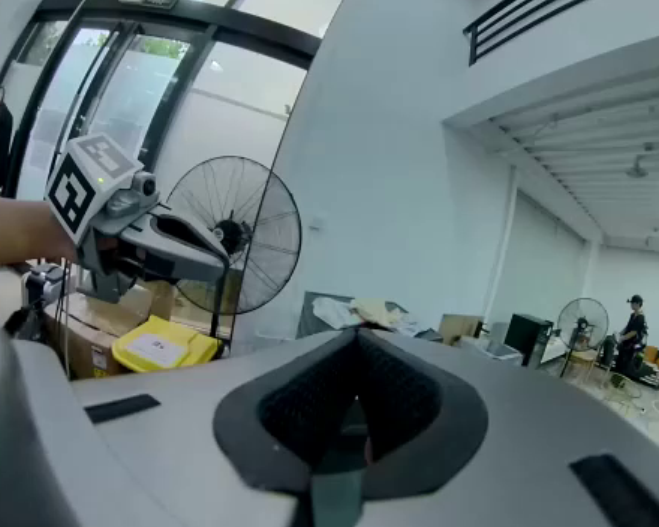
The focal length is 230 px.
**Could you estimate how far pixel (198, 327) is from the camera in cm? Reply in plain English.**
Somewhere near 186 centimeters.

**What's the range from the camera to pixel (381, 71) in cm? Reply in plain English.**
Estimated at 135 centimeters.

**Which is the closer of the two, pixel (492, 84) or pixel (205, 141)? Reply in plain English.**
Pixel (492, 84) is nearer the lens.

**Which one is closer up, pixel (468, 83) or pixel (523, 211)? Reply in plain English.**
Pixel (468, 83) is closest.

